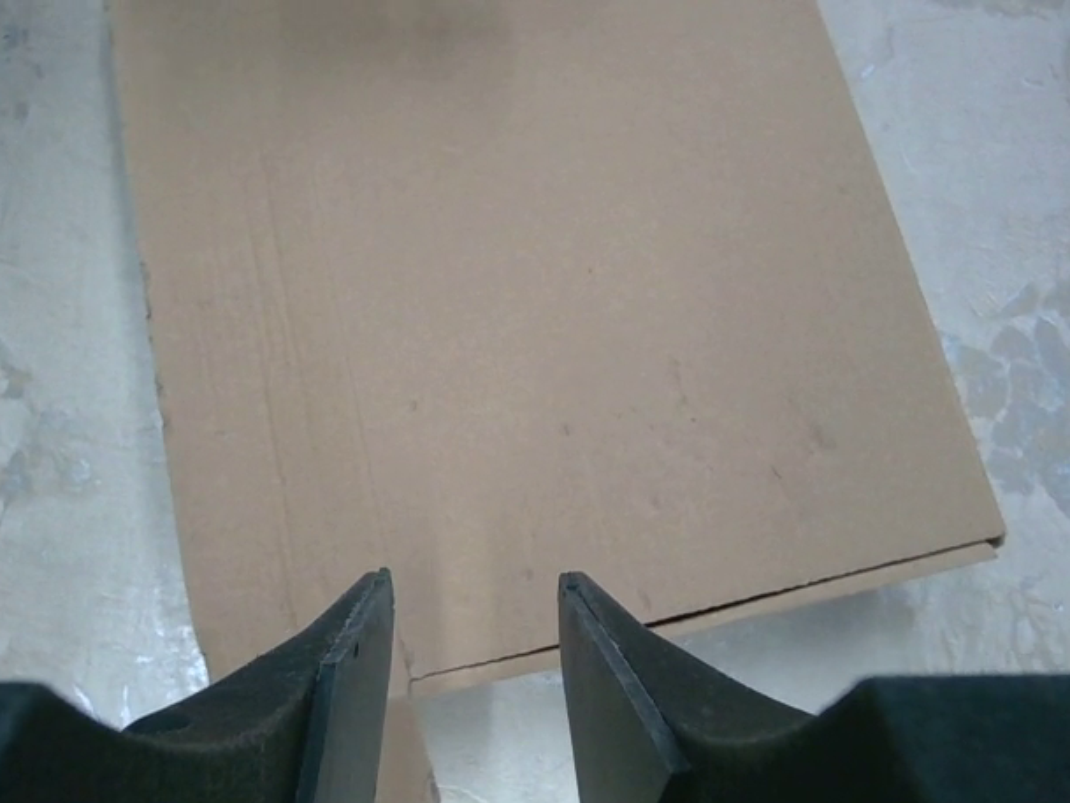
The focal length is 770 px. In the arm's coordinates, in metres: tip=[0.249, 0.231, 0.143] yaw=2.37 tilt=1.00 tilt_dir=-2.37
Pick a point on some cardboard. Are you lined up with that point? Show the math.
Cardboard: at (547, 343)
Spot straight below the gripper: (468, 571)
Error right in the image ~ 0.024 m
Error up in the image ~ 0.068 m
Image right, in the arm's axes = (cos(yaw), sin(yaw)) = (cos(2.37), sin(2.37)) = (-0.717, 0.697)
Image up, in the arm's axes = (-sin(yaw), cos(yaw)) = (-0.697, -0.717)
Move = error right * image right + error up * image up = 0.024 * (-0.717, 0.697) + 0.068 * (-0.697, -0.717) = (-0.065, -0.032) m
Target = tip + move = (0.249, 0.231) + (-0.065, -0.032) = (0.184, 0.199) m
Distance to move = sqrt((-0.065)**2 + (-0.032)**2) = 0.072 m
Lined up (within 0.02 m)? 0.072 >= 0.02, so no
